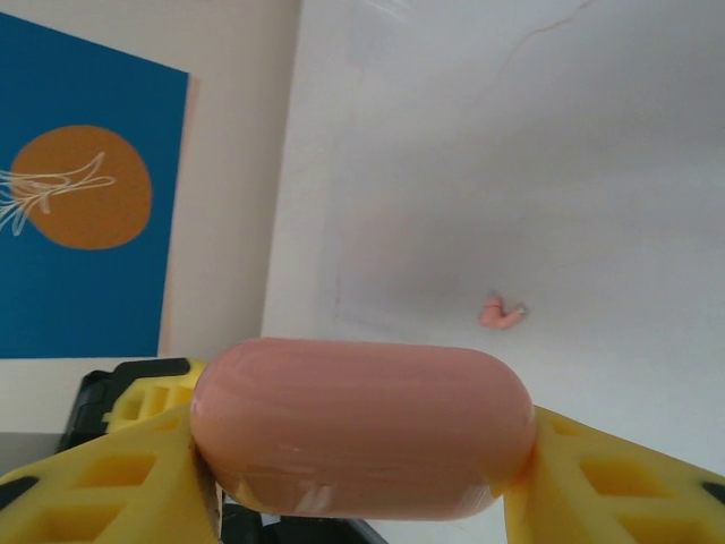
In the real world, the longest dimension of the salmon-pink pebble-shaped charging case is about 5.6 centimetres.
